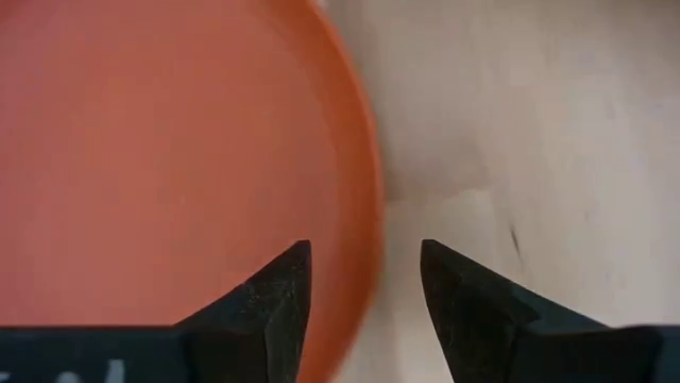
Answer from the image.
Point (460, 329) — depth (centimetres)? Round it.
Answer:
8 cm
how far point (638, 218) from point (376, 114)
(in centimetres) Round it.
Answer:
10 cm
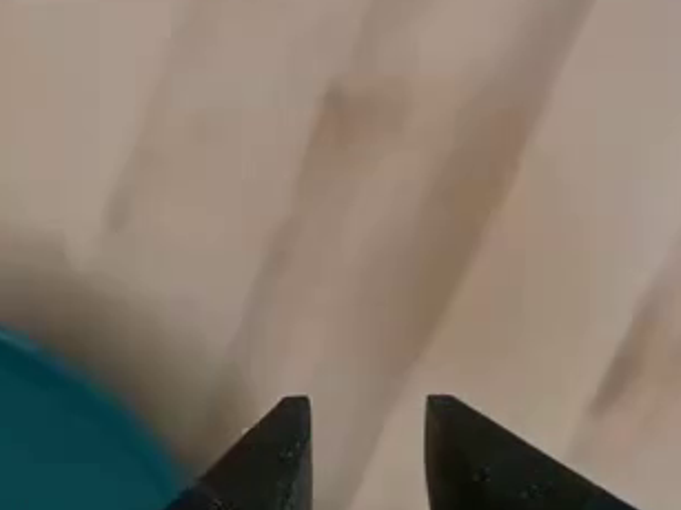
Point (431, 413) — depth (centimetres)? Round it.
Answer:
10 cm
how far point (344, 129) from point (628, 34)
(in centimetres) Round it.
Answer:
7 cm
